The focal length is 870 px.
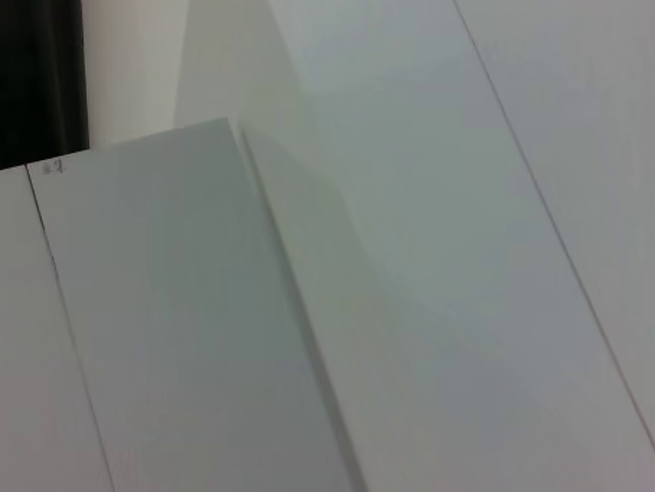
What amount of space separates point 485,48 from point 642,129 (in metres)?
0.17

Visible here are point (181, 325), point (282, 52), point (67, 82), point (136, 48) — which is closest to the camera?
point (282, 52)

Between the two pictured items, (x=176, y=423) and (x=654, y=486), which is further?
(x=176, y=423)

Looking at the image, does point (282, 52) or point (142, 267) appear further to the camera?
point (142, 267)

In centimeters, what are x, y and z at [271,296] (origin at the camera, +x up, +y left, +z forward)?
(-8.1, 8.9, 139.3)

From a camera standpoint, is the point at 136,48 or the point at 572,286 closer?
the point at 572,286

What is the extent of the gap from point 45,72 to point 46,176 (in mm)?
1565

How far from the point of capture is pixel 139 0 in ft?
5.96

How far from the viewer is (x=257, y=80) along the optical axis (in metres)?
1.24

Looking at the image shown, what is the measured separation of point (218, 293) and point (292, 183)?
10.28 inches

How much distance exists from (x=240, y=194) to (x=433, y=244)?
645 millimetres

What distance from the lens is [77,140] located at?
10.226 feet

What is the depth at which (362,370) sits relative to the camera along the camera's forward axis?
1.15 m

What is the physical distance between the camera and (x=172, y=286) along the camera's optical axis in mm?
1390

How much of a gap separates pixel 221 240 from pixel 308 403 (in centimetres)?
29.7

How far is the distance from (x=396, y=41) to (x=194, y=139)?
28.00 inches

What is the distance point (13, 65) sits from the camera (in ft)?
10.96

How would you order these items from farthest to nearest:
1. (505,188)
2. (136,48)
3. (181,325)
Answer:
(136,48) > (181,325) > (505,188)

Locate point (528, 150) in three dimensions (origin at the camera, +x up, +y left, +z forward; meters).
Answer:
(0.072, -0.152, 0.660)

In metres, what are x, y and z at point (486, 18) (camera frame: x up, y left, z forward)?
(0.174, -0.121, 0.667)

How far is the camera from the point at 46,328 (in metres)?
1.36

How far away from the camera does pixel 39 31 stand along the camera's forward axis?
2.67 metres

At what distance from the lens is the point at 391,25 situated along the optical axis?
811 mm
